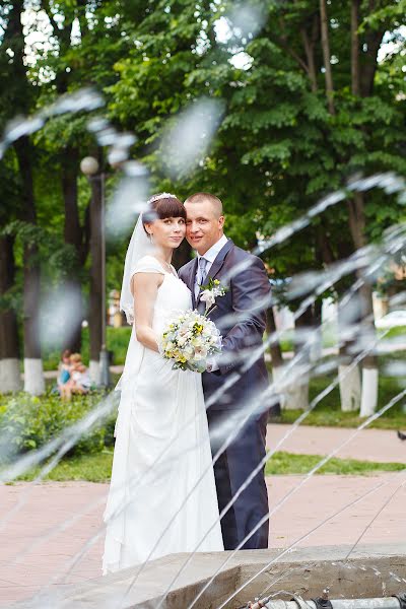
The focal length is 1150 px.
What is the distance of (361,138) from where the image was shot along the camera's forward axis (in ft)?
59.2

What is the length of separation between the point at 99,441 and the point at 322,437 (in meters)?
4.44

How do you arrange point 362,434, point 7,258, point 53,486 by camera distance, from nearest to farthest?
point 53,486
point 362,434
point 7,258

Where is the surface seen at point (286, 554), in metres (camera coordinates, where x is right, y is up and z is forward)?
(0.30, -0.90, 4.13)

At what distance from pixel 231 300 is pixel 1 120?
20030 mm

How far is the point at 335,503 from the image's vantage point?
9.55 meters

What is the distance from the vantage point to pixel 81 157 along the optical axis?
86.0ft

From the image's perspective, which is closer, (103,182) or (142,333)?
(142,333)

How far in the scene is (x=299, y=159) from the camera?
18.4 metres

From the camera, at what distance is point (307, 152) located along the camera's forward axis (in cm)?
1800

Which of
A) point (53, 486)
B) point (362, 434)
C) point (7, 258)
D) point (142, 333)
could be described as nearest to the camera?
point (142, 333)

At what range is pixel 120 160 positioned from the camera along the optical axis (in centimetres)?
2181

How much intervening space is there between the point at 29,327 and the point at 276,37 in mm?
9525

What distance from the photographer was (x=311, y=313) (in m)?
22.4

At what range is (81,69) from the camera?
23.3 m

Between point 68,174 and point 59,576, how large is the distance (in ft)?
69.1

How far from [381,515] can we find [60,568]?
3.12m

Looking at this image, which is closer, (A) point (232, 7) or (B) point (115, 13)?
(A) point (232, 7)

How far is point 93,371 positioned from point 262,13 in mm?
9391

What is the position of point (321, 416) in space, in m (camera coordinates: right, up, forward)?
(2.06, -1.95, 19.98)

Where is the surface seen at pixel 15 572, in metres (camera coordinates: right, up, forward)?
(-1.00, -1.43, 6.10)

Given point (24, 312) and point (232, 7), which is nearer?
point (232, 7)

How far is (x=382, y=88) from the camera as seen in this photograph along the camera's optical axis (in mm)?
20109
